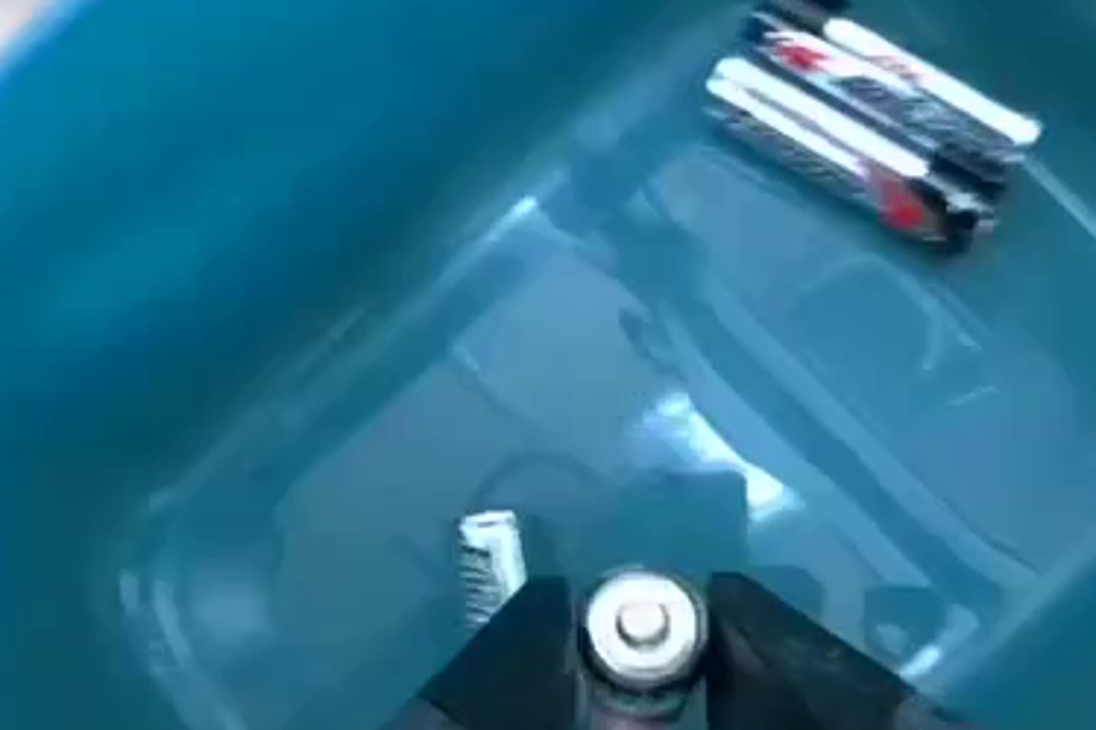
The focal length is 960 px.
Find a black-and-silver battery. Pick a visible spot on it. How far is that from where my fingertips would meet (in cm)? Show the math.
Where the fingertips would meet: at (628, 625), depth ≈ 10.9 cm
Black-and-silver battery: at (769, 109), depth ≈ 15.4 cm
Ahead = object depth - fingertip depth = 15.4 - 10.9 = 4.5 cm
Right of the fingertips ≈ 2.7 cm
Down from the fingertips ≈ -7.5 cm
Distance = sqrt(ahead^2 + right^2 + down^2) = sqrt(4.5^2 + 2.7^2 + (-7.5)^2) = 9.2 cm
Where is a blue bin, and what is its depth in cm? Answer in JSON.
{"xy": [320, 274], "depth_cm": 16.1}
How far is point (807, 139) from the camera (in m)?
0.152
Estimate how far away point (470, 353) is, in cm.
16.7
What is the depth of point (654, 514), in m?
0.159
